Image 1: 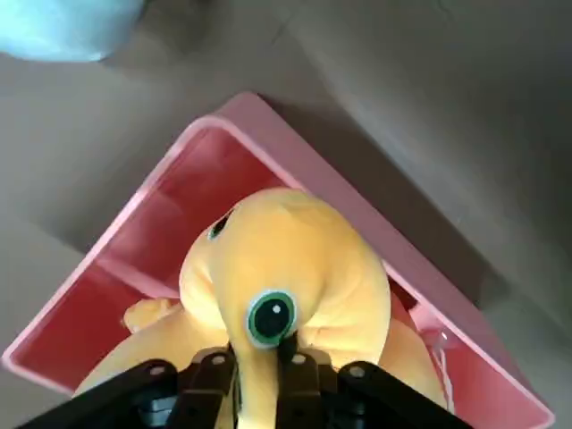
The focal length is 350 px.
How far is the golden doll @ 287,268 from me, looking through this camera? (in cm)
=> 12.8
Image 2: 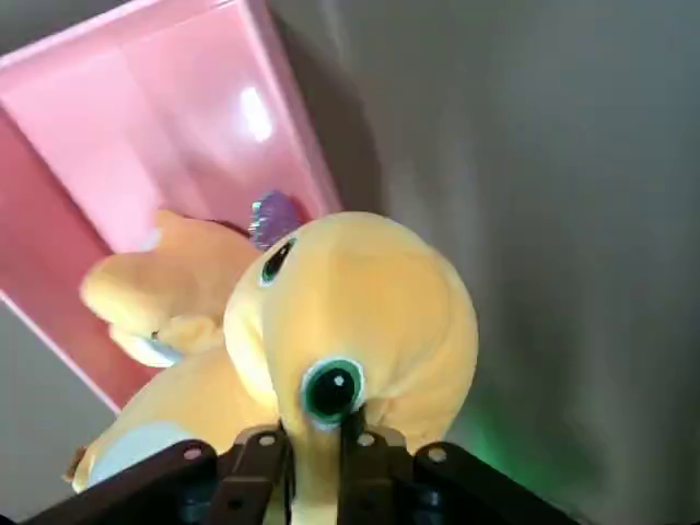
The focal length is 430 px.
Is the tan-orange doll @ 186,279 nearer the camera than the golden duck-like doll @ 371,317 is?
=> no
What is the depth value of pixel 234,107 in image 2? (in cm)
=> 32.0
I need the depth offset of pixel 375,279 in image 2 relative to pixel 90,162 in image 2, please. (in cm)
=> -21.0
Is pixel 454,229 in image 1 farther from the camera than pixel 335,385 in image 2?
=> yes
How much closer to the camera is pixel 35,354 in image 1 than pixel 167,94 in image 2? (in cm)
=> 6.7
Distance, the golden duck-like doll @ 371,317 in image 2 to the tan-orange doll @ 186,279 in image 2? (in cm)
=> 22.4
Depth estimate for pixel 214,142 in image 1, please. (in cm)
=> 24.9
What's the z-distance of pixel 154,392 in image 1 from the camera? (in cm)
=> 9.8
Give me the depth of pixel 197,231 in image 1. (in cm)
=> 29.3
